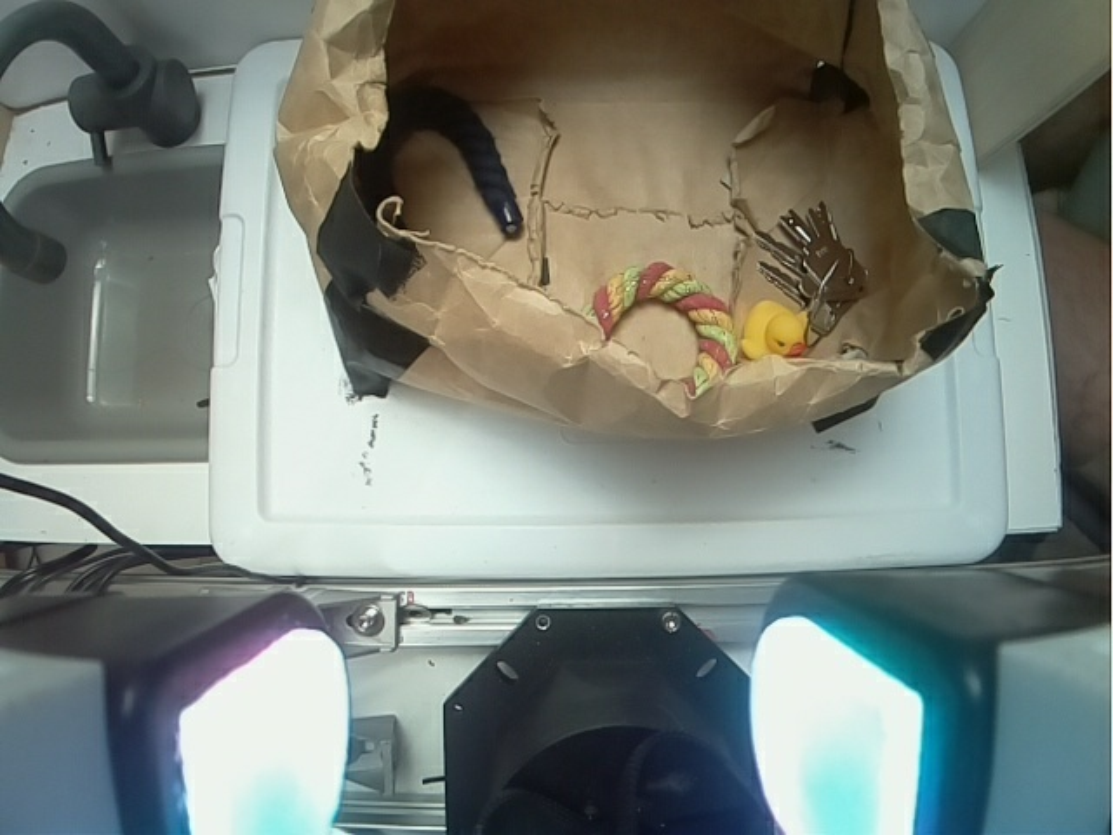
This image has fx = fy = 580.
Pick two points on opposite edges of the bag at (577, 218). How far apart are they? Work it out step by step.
Real size ≈ 24.2 cm
Opposite edges: (298, 218), (974, 218)
Size in pixels = 974 - 298 = 676 px
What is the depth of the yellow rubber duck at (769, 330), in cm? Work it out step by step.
Real size ≈ 2.9 cm
Opposite edges: (743, 330), (806, 330)
Size in pixels = 806 - 743 = 63 px
Depth = focal length · real size / size in pixels = 580 · 2.9 / 63 = 26.7 cm
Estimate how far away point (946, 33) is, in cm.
29.6
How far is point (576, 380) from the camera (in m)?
0.183
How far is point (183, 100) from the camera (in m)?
0.313
